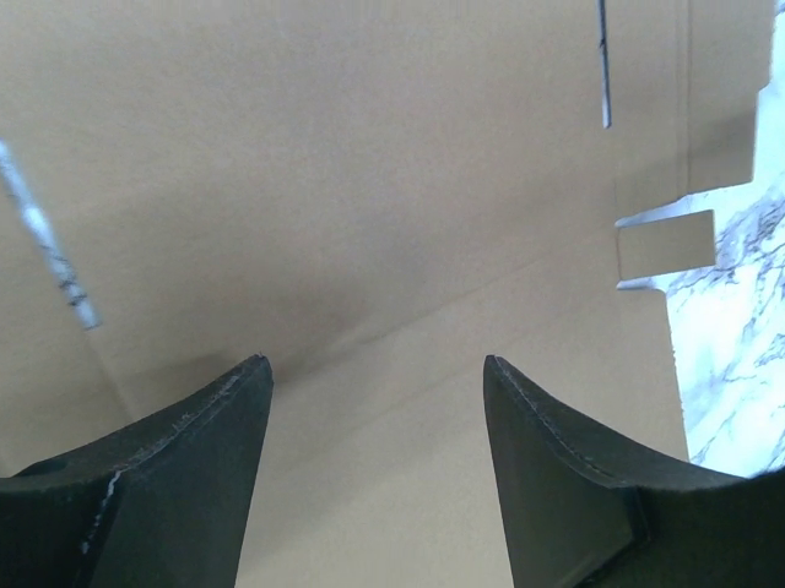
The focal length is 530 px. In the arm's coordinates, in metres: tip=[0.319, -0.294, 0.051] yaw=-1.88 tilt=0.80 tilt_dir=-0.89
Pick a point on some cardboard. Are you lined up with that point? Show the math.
Cardboard: at (336, 183)
Spot straight below the gripper: (330, 337)
Offset right in the image ≈ 0.003 m
Offset up in the image ≈ 0.050 m
Image right, in the arm's axes = (cos(yaw), sin(yaw)) = (cos(-1.88), sin(-1.88)) = (-0.304, -0.953)
Image up, in the arm's axes = (-sin(yaw), cos(yaw)) = (0.953, -0.304)
Move = offset right × image right + offset up × image up = 0.003 × (-0.304, -0.953) + 0.050 × (0.953, -0.304) = (0.047, -0.018) m
New position = tip + move = (0.319, -0.294) + (0.047, -0.018) = (0.366, -0.312) m
Length of the move = √(0.047² + (-0.018)²) = 0.050 m
Lined up (within 0.02 m)? 0.050 ≥ 0.02, so no
